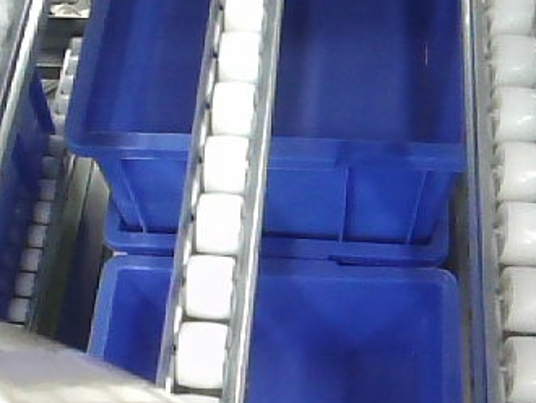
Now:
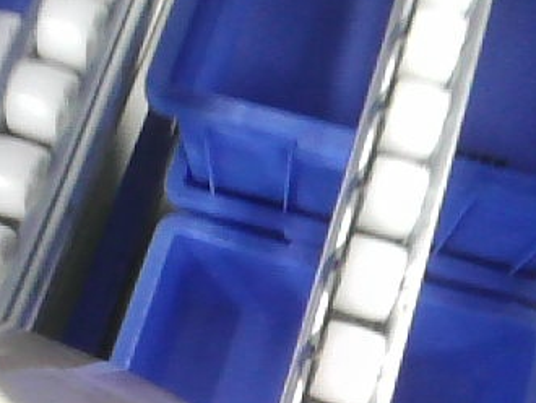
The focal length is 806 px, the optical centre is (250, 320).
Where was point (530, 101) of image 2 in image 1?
[392, 109]
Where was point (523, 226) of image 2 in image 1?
[396, 191]
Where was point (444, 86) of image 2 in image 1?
[255, 37]
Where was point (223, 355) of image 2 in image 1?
hidden
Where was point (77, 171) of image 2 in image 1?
[1, 149]
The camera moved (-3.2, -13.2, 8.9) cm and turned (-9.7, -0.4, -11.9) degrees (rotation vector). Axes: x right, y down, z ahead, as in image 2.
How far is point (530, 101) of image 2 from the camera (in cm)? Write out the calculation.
Match in image 1: (392, 109)
Lens distortion: small
With the camera's turn undone = (392, 109) rotated by (9.7, 0.4, 11.9) degrees = (464, -7)
Disparity in y = -7 - 101 = -108 px
Pixels from centre = -7 - 320 = -327 px
Depth = (focal length * move down - pixels from centre * move ahead) / disparity = (806 * (-13.2) - (-327) * 8.9) / (-108) = (-10639.2 - (-2910.3)) / (-108) = -7728.9 / (-108) = 71.6 cm
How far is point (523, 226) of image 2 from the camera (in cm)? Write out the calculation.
Match in image 1: (396, 191)
Lens distortion: small
With the camera's turn undone = (396, 191) rotated by (9.7, 0.4, 11.9) degrees = (447, 82)
Disparity in y = 82 - 226 = -144 px
Pixels from centre = 82 - 320 = -238 px
Depth = (focal length * move down - pixels from centre * move ahead) / disparity = (806 * (-13.2) - (-238) * 8.9) / (-144) = (-10639.2 - (-2118.2)) / (-144) = -8521 / (-144) = 59.2 cm
